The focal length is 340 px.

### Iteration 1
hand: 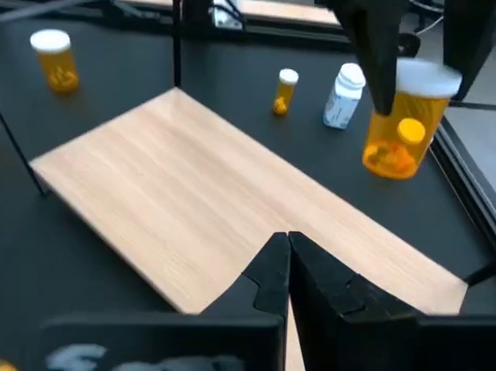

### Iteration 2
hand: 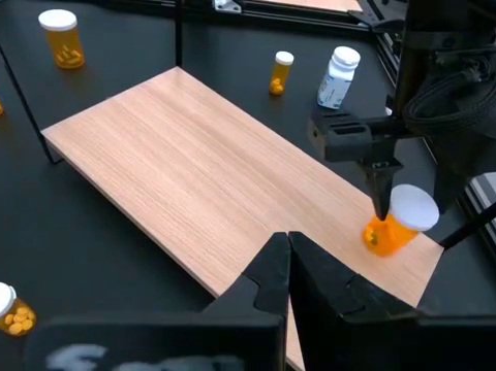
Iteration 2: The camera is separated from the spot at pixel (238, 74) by 55.1 centimeters.
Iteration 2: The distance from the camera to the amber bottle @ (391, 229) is 29.1 centimeters.
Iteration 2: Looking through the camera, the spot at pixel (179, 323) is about 3.5 centimeters away.
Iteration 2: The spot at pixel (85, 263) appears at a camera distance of 32.8 centimeters.
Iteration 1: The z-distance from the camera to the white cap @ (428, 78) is 19.3 centimeters.
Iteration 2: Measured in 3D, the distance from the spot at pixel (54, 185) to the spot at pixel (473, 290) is 48.7 centimeters.
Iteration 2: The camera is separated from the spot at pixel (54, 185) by 37.5 centimeters.
